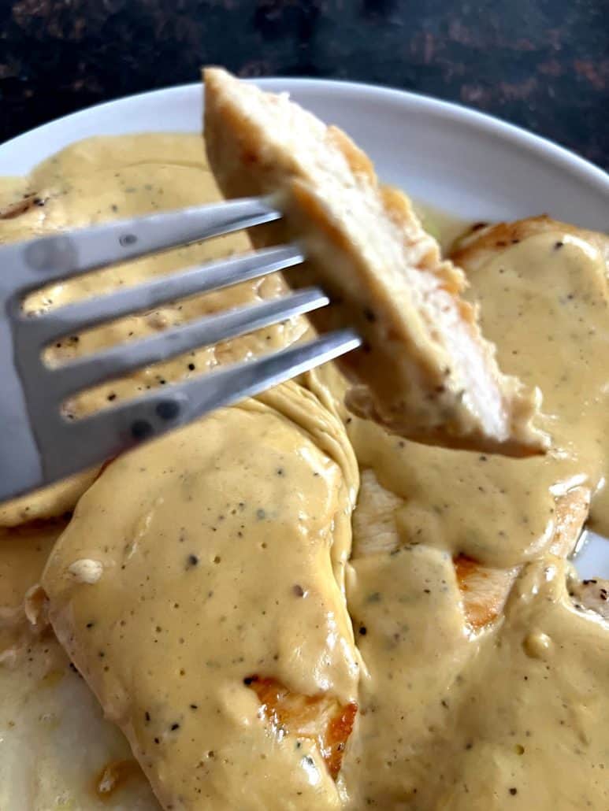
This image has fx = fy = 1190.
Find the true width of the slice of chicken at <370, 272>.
19 millimeters
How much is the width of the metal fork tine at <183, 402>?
5 millimeters
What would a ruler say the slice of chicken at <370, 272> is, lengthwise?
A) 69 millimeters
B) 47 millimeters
A)
